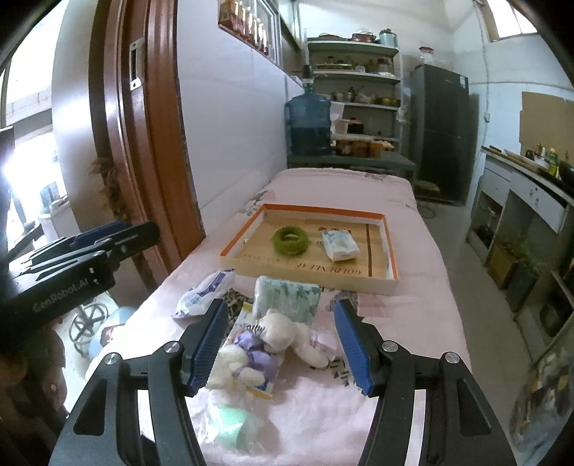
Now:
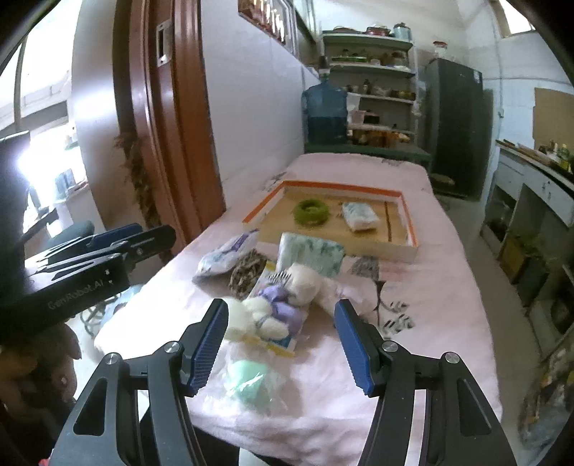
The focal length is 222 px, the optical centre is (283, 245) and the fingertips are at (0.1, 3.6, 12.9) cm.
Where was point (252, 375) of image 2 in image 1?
[231, 421]
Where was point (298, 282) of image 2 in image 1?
[271, 336]
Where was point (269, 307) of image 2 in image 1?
[245, 357]
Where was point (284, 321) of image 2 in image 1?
[260, 369]
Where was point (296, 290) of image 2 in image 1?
[270, 342]
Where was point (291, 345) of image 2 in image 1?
[268, 388]
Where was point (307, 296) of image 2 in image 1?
[281, 346]
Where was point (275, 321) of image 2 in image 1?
[251, 370]
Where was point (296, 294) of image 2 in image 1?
[270, 345]
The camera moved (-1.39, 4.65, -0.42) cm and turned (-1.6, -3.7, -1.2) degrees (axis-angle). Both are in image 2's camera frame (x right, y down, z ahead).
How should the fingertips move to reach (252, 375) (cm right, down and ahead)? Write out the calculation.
Same point in image 1: (231, 421)
Lens distortion: too large to triangulate
Depth ≈ 16.1 cm
Right of the camera ≈ -2.6 cm
Down from the camera ≈ 10.8 cm
From the fingertips = (right, down, depth) − fingertips = (-2.6, 10.8, 16.1) − (0.1, 3.6, 12.9) = (-2.7, 7.2, 3.2) cm
Is that point where the fingertips would close? no
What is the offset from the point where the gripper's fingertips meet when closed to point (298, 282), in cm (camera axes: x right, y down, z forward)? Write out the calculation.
Same point in image 1: (271, 336)
Lens distortion: too large to triangulate
Depth ≈ 20.8 cm
Right of the camera = (x − centre x) × depth / focal length = (298 − 283) × 20.8 / 222 = 1.4 cm
Down from the camera = (y − centre y) × depth / focal length = (282 − 245) × 20.8 / 222 = 3.5 cm
From the fingertips = (right, down, depth) − fingertips = (1.4, 3.5, 20.8) − (0.1, 3.6, 12.9) = (1.3, -0.1, 7.9) cm
Is that point where the fingertips would close? no
